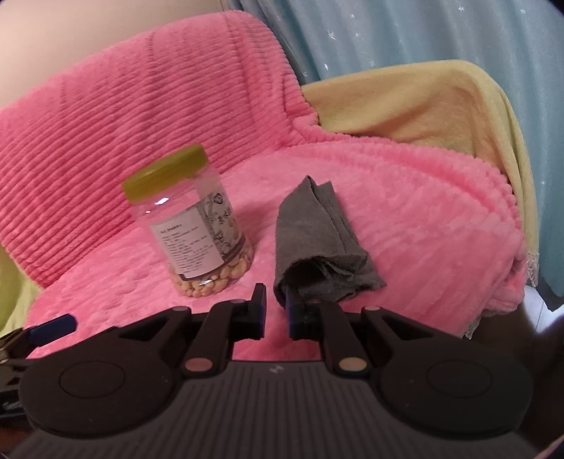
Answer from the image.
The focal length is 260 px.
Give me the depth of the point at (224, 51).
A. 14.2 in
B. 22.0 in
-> B. 22.0 in
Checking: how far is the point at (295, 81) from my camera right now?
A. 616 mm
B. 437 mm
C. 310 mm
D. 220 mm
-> A. 616 mm
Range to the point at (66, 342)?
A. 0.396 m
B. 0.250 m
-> B. 0.250 m
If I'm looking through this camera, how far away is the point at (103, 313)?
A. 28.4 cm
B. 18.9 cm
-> A. 28.4 cm
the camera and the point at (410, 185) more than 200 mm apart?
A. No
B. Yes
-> B. Yes
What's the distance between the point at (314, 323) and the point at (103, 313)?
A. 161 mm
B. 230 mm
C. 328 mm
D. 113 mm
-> C. 328 mm
